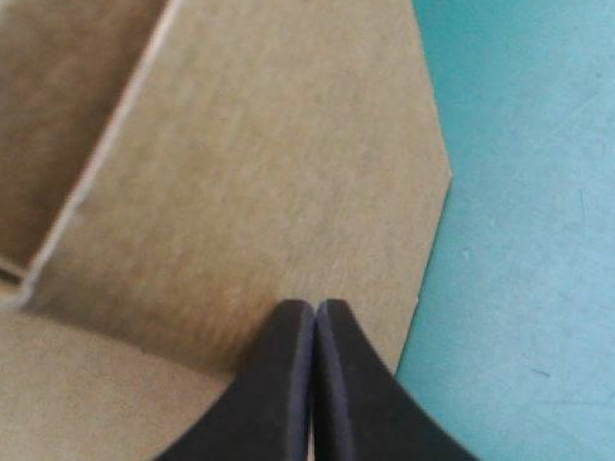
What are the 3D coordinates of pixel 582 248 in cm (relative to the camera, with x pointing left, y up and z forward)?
(-10.0, -0.6, 22.9)

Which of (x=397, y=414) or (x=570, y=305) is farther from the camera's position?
(x=570, y=305)

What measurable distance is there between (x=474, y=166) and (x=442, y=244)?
35 millimetres

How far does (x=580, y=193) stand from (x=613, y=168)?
0.61 inches

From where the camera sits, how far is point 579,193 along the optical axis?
23.6 centimetres

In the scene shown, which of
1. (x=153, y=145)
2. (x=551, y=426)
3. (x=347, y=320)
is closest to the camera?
(x=153, y=145)

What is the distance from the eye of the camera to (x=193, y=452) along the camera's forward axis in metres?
0.072

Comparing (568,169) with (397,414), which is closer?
(397,414)

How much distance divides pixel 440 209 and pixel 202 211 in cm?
15.3

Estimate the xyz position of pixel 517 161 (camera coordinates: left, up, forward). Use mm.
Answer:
(-83, 28, 246)

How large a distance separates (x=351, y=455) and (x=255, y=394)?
18mm

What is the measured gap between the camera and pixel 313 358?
10.2 cm

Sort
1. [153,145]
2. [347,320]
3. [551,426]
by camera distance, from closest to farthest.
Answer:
[153,145] < [347,320] < [551,426]

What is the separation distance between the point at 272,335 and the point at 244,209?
0.021 metres

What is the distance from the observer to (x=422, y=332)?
23.5 centimetres

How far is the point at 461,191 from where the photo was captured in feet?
0.814

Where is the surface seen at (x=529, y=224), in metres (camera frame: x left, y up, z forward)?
(-0.084, 0.003, 0.237)

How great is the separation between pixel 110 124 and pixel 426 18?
0.764 ft

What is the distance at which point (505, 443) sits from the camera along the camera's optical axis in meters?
0.216

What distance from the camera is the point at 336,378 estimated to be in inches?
3.58

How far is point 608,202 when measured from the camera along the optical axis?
9.13 inches

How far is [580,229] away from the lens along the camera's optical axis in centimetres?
23.2

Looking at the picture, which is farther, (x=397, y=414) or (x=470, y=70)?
(x=470, y=70)
